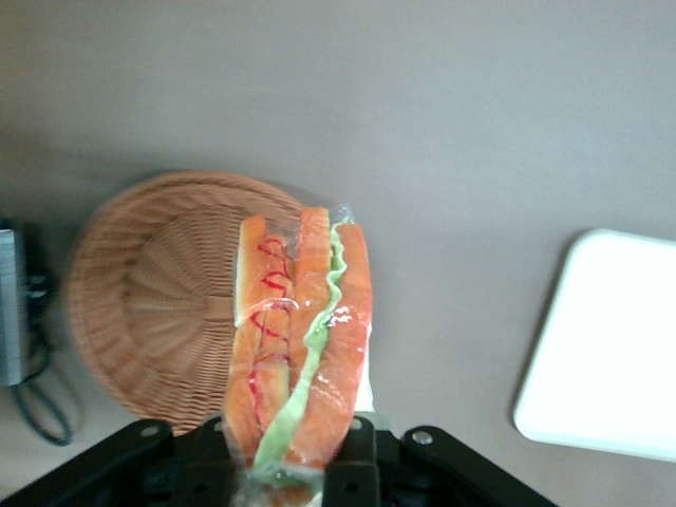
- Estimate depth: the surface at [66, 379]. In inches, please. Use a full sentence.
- The picture puts the surface at [66, 379] at a depth of 18.9 inches.
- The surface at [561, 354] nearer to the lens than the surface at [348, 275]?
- No
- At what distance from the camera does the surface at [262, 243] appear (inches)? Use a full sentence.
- The distance between the lens and the surface at [262, 243] is 6.3 inches.
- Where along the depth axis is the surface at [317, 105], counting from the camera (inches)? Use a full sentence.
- From the lens, the surface at [317, 105] is about 15.8 inches away.
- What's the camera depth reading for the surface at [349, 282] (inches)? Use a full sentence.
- Measured from the camera, the surface at [349, 282] is 5.7 inches away.
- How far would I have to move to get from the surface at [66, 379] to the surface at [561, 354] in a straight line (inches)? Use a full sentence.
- The distance separating the surface at [66, 379] and the surface at [561, 354] is roughly 23.0 inches.
